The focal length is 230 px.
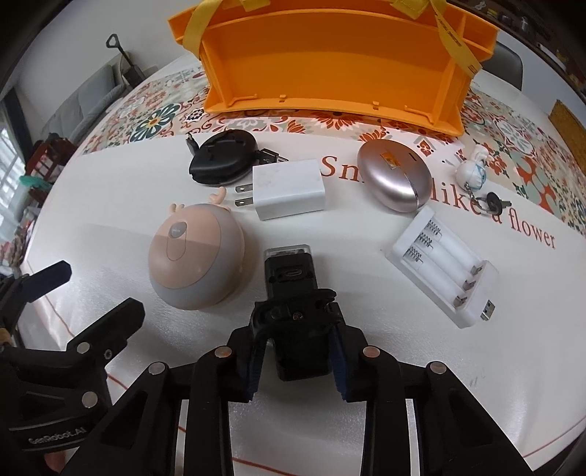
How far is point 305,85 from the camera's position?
0.588 feet

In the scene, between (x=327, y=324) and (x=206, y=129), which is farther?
(x=206, y=129)

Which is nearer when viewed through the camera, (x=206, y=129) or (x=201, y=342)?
(x=201, y=342)

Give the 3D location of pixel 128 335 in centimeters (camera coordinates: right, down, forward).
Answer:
(-8.6, 4.2, 8.5)

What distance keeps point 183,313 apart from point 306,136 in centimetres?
18.1

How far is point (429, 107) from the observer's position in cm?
15.9

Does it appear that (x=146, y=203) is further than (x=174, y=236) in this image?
Yes

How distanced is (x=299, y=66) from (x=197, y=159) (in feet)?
0.424

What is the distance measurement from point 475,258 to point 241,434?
0.193 m

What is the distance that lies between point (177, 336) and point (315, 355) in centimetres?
9.5

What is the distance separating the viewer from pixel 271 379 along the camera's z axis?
0.117 metres

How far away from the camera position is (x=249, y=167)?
0.168m

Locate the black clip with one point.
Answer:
[293, 293]

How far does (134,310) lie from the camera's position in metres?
0.094

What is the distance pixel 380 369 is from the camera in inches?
2.66

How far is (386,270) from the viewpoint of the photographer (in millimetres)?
135

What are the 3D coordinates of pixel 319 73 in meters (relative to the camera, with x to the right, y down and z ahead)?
(0.021, -0.168, 0.162)

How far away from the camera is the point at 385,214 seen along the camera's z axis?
15.0 centimetres
